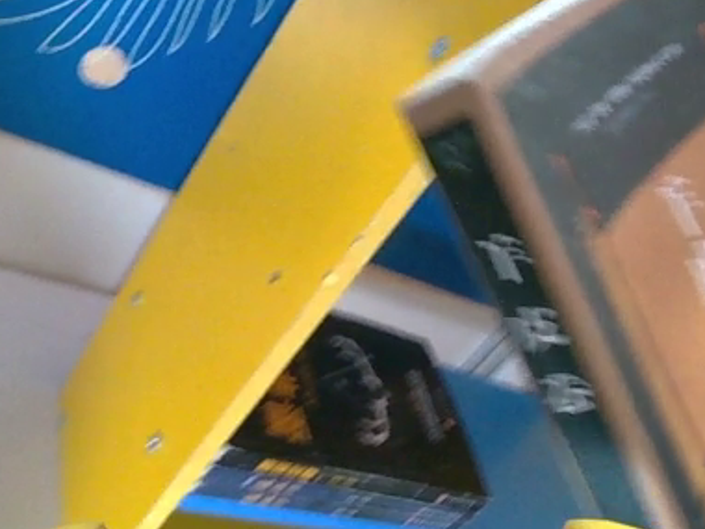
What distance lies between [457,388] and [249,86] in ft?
1.167

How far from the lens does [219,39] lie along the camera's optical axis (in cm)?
60.7

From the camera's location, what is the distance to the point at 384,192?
0.312 m

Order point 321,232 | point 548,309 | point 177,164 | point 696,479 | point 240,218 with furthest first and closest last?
point 177,164 > point 240,218 > point 321,232 > point 696,479 > point 548,309

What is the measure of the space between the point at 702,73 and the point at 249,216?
10.54 inches

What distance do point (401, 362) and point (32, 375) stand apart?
0.298 metres

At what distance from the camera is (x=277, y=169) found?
1.306 ft

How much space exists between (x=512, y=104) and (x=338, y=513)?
365 millimetres

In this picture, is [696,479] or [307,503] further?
[307,503]

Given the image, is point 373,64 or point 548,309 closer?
point 548,309

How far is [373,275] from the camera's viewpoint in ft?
2.782

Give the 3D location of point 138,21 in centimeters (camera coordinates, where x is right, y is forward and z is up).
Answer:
(-16.9, 57.4, 19.2)

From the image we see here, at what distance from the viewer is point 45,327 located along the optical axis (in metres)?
0.628

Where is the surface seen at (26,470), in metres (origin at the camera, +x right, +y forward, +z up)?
(-0.233, 0.506, -0.147)

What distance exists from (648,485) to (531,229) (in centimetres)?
5.3

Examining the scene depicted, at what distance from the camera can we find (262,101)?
442mm

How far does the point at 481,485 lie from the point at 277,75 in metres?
0.299

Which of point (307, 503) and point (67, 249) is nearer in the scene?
point (307, 503)

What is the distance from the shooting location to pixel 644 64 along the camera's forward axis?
6.56 inches

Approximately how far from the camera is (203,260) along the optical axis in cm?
43.9

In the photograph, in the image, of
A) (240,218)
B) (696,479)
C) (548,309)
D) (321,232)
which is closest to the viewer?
(548,309)

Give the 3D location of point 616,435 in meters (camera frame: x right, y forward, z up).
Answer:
(0.047, 0.130, -0.030)

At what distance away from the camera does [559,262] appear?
12.4 cm
